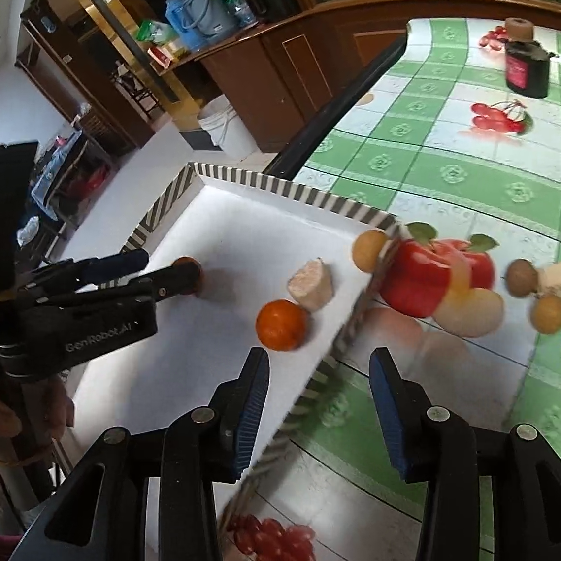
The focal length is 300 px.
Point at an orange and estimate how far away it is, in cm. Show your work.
Pixel: (280, 324)
Edge pixels: (255, 322), (306, 328)
Size in pixels = √((306 − 255)² + (328 − 322)²) = 51 px
True size ≈ 3.2 cm
Depth = focal length × true size ÷ size in pixels = 300 × 3.2 ÷ 51 = 18.8 cm
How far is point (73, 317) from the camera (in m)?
0.095
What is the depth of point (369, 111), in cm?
30.1
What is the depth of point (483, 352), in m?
0.157
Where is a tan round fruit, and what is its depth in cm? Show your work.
Pixel: (370, 242)
Edge pixels: (358, 268), (375, 229)
Size in pixels = √((375 − 358)² + (268 − 229)²) = 43 px
True size ≈ 2.8 cm
Depth = focal length × true size ÷ size in pixels = 300 × 2.8 ÷ 43 = 19.5 cm
